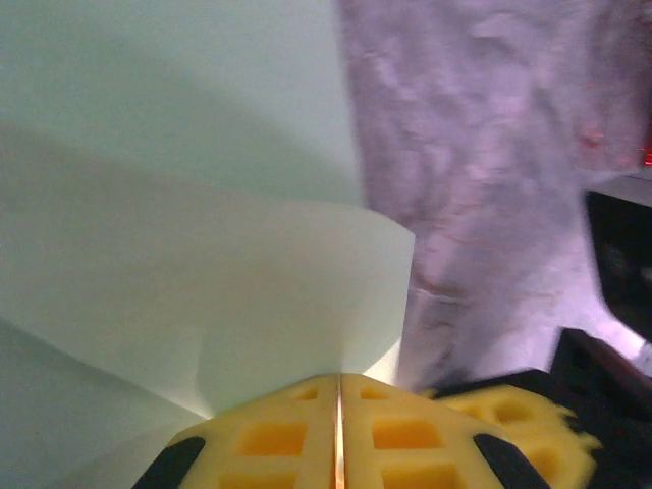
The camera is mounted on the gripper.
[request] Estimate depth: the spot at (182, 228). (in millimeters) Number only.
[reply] 63
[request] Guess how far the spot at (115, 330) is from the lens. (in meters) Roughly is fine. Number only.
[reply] 0.06
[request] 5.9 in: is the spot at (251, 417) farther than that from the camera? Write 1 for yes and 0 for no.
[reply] 0
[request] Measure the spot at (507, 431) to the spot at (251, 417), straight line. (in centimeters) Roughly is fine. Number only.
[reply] 8
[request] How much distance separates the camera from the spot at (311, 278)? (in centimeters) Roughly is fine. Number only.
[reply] 8
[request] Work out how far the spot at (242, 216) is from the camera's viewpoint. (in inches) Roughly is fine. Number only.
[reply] 3
